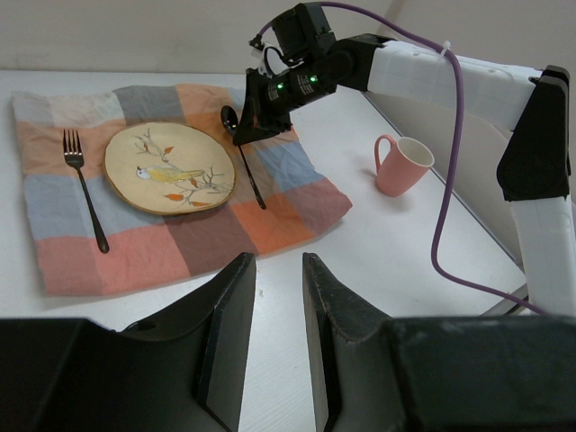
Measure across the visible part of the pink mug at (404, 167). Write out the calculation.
Actual span ~ 10.7 cm
Endpoints: (404, 137), (404, 192)
Span in pixels = 192 - 137 = 55 px
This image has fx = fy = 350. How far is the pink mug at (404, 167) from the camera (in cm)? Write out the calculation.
Depth = focal length * actual span / span in pixels = 350 * 10.7 / 55 = 68.1 cm
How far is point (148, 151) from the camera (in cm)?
55.9
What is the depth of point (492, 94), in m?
0.379
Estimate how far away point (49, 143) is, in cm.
49.0
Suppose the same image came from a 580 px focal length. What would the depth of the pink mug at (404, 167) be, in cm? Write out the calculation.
Depth = focal length * actual span / span in pixels = 580 * 10.7 / 55 = 112.8 cm
